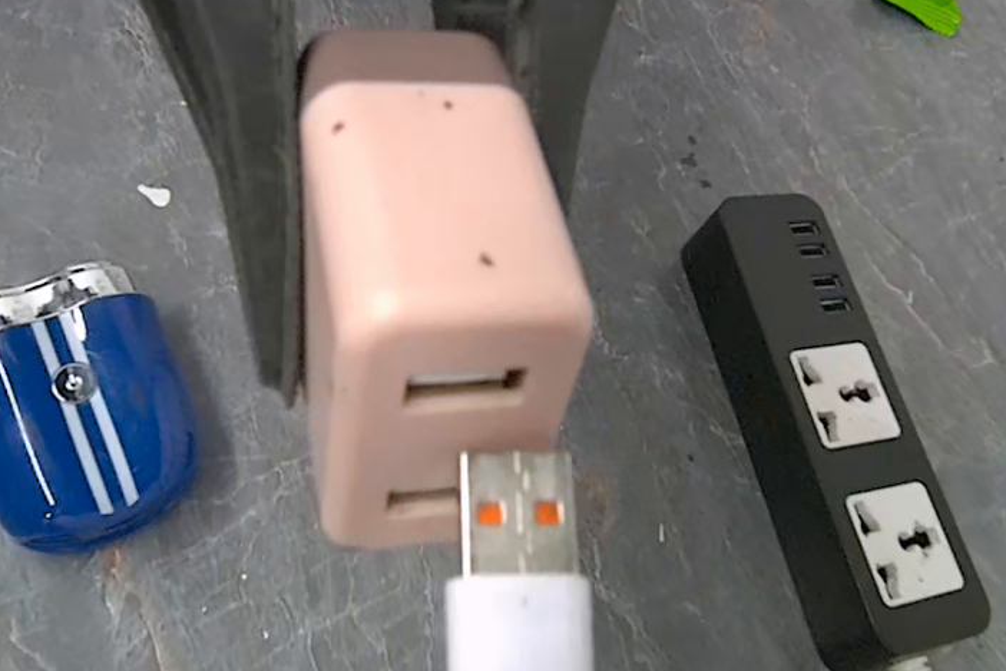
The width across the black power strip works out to 57 millimeters.
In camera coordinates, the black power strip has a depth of 308 millimeters.
